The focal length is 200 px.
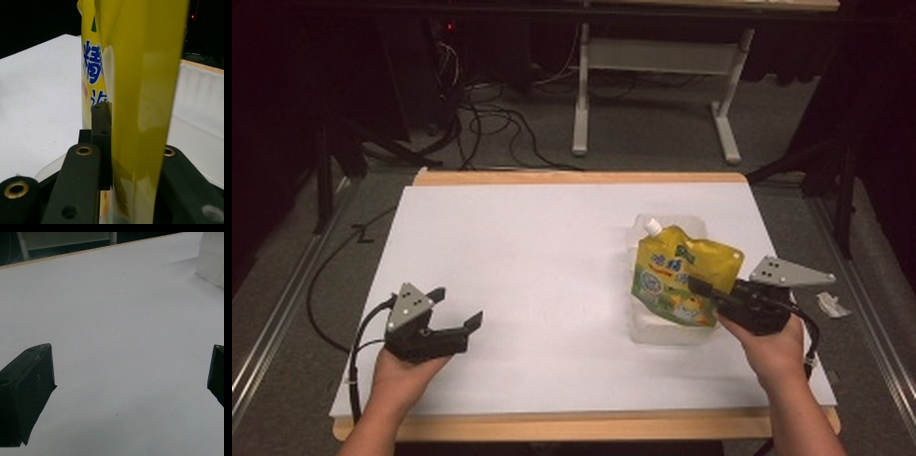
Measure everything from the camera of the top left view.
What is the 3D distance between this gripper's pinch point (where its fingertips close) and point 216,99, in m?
0.189

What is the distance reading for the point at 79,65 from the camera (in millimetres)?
489

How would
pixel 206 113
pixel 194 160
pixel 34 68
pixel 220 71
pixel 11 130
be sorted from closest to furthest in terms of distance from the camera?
pixel 194 160, pixel 206 113, pixel 11 130, pixel 220 71, pixel 34 68

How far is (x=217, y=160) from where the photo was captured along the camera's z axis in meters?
0.222

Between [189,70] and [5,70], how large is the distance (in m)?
0.448

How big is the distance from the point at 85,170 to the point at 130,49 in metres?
0.040

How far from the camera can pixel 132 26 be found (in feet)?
0.150

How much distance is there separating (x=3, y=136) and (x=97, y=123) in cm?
27.4

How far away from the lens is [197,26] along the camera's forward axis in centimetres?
177.3

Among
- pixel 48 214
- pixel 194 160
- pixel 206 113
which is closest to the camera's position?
pixel 48 214

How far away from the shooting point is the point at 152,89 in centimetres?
4.8

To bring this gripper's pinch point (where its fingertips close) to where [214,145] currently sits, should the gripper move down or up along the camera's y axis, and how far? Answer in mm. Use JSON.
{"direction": "down", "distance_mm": 28}

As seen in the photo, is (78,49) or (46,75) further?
(78,49)

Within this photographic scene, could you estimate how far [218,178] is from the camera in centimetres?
23.4

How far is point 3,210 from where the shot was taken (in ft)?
0.165

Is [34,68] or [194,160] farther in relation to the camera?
[34,68]

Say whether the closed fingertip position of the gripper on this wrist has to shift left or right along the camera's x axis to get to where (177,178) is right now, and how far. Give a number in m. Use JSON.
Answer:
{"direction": "right", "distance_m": 0.021}

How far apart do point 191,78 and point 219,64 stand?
5.287ft

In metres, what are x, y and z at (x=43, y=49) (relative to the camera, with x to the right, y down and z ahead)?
(-0.206, -0.186, 0.593)

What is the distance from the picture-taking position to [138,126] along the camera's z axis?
0.054 meters

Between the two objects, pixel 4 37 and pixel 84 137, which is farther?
pixel 4 37

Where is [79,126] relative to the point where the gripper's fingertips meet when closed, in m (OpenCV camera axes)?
(-0.051, 0.017, 0.208)

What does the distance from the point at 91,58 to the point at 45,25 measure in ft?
3.408

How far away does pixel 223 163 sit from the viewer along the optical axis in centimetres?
21.8

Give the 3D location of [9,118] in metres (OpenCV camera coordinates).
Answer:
(-0.185, 0.011, 0.349)

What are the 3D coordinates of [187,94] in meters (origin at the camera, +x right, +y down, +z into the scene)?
(0.099, -0.023, 0.278)
